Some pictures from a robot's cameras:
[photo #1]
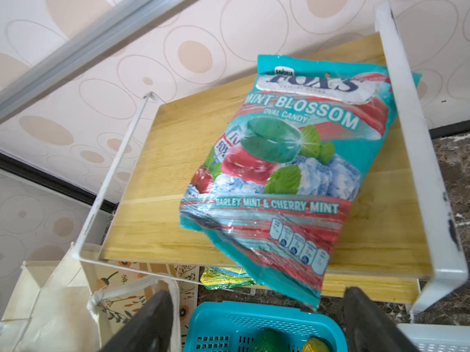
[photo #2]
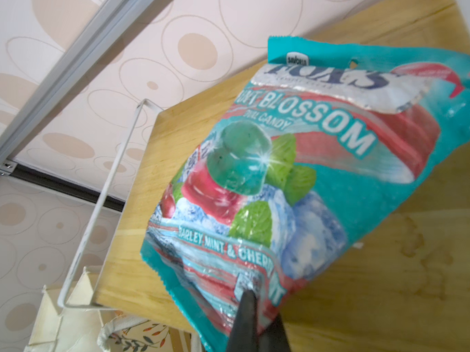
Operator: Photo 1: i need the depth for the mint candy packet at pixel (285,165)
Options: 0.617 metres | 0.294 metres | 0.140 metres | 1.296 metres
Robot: 0.140 metres
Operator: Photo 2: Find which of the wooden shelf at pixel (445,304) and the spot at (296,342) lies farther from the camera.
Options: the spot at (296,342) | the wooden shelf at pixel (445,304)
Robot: the spot at (296,342)
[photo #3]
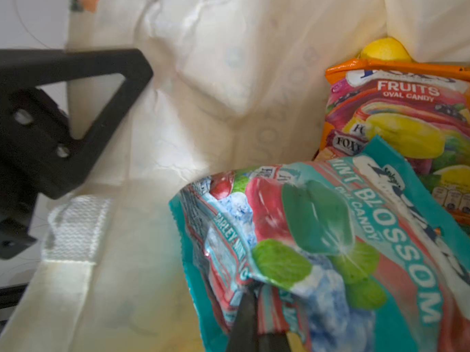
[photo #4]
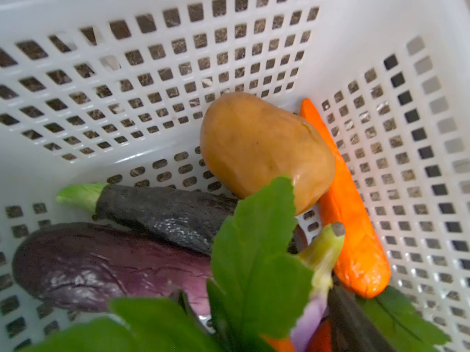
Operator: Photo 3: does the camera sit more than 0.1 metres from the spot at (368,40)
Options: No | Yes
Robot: Yes
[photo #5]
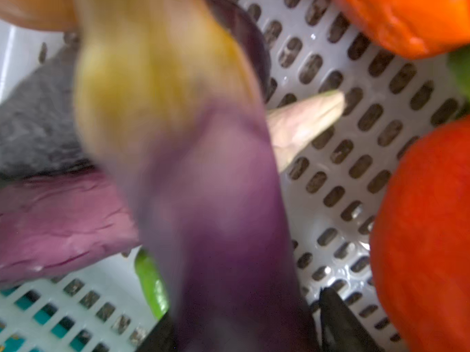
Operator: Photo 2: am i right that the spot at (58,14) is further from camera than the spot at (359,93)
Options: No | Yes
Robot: Yes
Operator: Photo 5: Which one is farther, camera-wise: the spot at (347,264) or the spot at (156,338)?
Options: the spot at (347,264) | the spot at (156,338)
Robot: the spot at (347,264)
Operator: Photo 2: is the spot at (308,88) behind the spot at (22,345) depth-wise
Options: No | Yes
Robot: No
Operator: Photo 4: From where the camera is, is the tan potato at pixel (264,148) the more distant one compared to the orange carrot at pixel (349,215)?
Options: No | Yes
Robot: No
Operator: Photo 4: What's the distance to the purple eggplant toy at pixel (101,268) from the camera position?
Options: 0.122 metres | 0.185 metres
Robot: 0.122 metres
